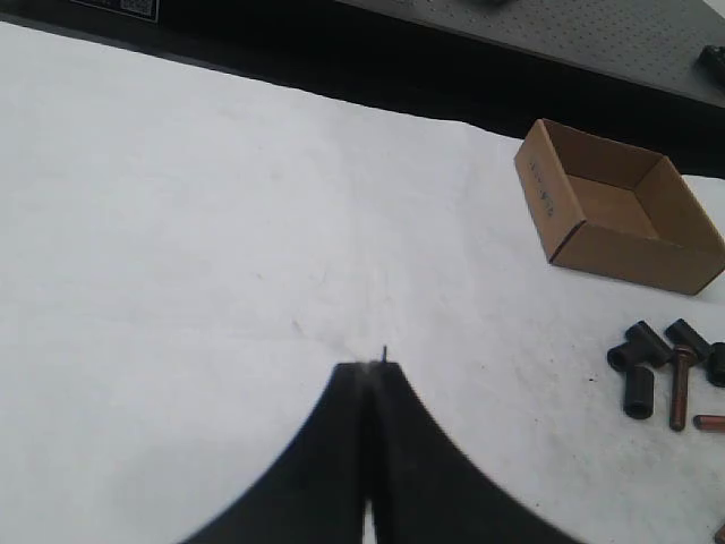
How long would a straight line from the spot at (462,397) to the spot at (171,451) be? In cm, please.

16.9 centimeters

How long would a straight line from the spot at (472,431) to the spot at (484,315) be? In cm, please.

9.4 centimeters

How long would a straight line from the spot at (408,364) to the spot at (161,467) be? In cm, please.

15.1 centimeters

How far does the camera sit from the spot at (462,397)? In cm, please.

34.2 centimeters

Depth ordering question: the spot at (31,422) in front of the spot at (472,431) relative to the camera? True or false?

true

